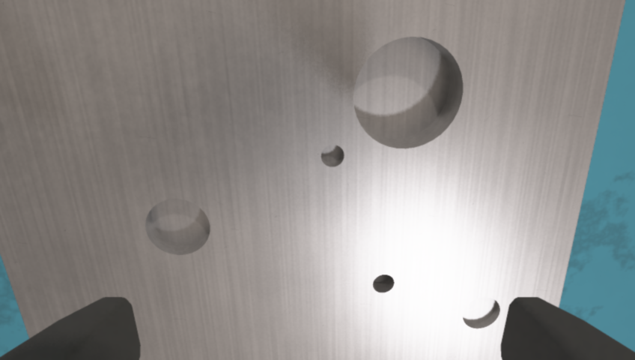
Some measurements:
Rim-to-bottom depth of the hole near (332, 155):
0.004 m
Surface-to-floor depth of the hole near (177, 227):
0.007 m
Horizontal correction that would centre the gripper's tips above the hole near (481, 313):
0.080 m
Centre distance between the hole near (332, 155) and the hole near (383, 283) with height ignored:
0.052 m
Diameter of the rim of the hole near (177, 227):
0.020 m
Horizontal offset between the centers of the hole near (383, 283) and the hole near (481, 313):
0.041 m
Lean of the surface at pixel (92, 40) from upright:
90°
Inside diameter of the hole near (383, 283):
0.008 m
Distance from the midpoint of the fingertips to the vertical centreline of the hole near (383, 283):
0.041 m
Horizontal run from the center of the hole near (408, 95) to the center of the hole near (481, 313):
0.089 m
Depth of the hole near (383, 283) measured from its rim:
0.007 m
